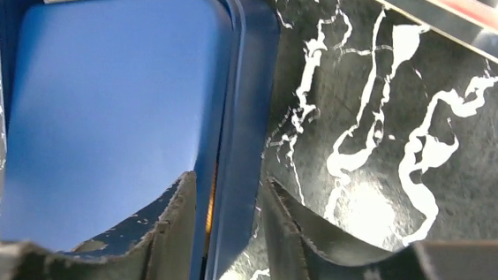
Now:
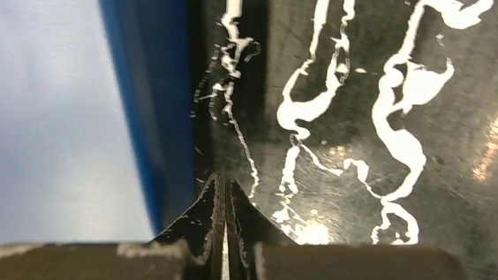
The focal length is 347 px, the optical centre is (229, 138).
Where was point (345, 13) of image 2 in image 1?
[383, 97]
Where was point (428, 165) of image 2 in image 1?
[440, 215]
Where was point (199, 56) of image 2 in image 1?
[276, 113]
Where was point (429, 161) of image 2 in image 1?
[440, 211]
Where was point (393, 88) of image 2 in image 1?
[415, 153]
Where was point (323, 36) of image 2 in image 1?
[366, 111]
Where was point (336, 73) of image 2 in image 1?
[374, 137]
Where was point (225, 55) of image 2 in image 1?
[294, 115]
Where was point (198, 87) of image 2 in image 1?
[270, 136]
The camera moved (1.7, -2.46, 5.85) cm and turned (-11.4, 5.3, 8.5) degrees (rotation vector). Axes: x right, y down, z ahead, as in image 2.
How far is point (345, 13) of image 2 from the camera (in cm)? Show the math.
In image 1: (383, 97)
Lens distortion: small
Without the rotation = (383, 97) rotated by (11.4, -5.3, -8.5) degrees = (340, 7)
Shift in y = 7 - 13 = -6 px, too small to triangulate
Estimated depth ≈ 13.1 cm
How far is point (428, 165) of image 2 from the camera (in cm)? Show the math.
In image 1: (440, 215)
Lens distortion: small
Without the rotation = (440, 215) rotated by (11.4, -5.3, -8.5) degrees = (399, 115)
Shift in y = 115 - 165 = -50 px
Pixels from centre = 115 - 138 = -23 px
Depth = (focal length · move down - pixels from centre · move ahead) / shift = (347 · (-2.46) - (-23) · 5.85) / (-50) = (-853.62 - (-134.55)) / (-50) = -719.07 / (-50) = 14.4 cm
